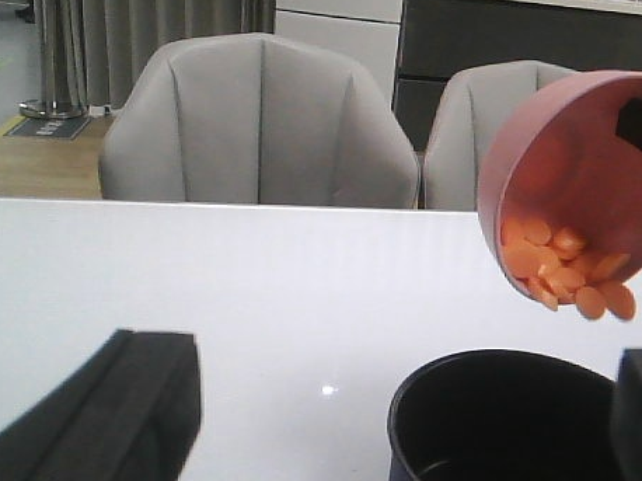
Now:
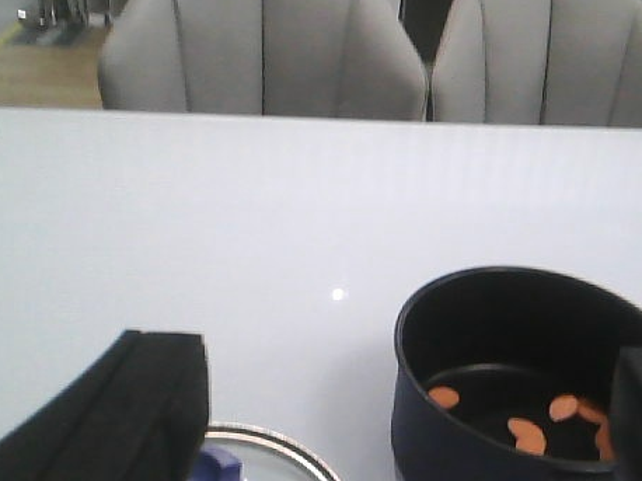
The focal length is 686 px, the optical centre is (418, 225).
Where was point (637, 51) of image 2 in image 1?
hidden
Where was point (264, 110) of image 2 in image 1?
[259, 199]
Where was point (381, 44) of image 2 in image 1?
[375, 134]
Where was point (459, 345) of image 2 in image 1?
[452, 432]
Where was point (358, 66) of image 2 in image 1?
[352, 155]
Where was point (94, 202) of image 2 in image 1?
[90, 291]
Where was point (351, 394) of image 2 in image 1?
out of view
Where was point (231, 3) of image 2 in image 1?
[231, 97]
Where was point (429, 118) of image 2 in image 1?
[421, 205]
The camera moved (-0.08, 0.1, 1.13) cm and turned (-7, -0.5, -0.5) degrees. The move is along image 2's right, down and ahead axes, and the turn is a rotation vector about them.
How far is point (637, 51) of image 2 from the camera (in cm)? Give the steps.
In image 1: hidden, so can't triangulate
Estimated depth ≈ 119.9 cm
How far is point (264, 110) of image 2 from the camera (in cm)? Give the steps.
In image 1: (259, 199)
Lens distortion: small
With the camera's turn undone = (259, 199) rotated by (7, 0.5, 0.5) degrees = (264, 113)
Parallax in y = 113 - 110 = 3 px, too small to triangulate
Estimated depth ≈ 113.9 cm
